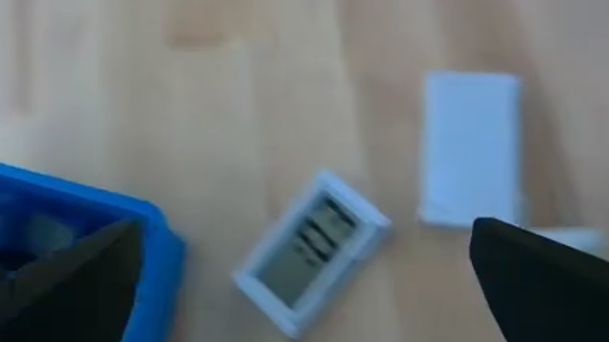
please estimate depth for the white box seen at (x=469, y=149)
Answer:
About 18.7cm.
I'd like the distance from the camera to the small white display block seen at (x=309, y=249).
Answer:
About 19.5cm.
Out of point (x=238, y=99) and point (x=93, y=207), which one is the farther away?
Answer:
Point (x=238, y=99).
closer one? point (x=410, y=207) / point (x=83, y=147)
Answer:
Point (x=410, y=207).
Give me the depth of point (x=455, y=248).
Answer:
About 19.7cm.
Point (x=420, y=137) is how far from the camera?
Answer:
About 20.7cm.
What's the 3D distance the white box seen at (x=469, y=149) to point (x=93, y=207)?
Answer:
About 14.7cm.
